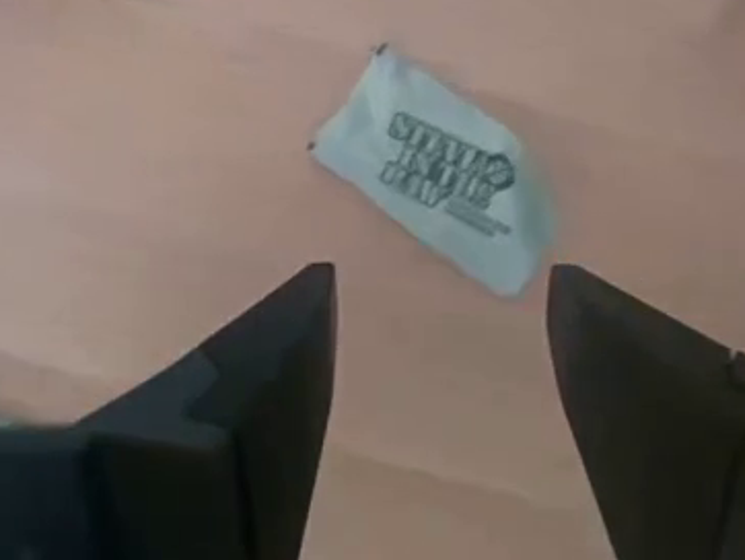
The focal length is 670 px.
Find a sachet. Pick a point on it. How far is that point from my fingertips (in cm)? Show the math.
Where the fingertips would meet: pixel (440, 308), depth ≈ 10.9 cm
Sachet: pixel (439, 176), depth ≈ 16.2 cm
Forward = object depth − fingertip depth = 16.2 − 10.9 = 5.3 cm
Right of the fingertips ≈ 0.5 cm
Down from the fingertips ≈ -2.3 cm
Straight-line distance = √(forward² + right² + down²) = √(5.3² + 0.5² + (-2.3)²) = 5.8 cm
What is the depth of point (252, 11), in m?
0.16
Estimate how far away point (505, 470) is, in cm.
16.2
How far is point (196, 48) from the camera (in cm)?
16.1
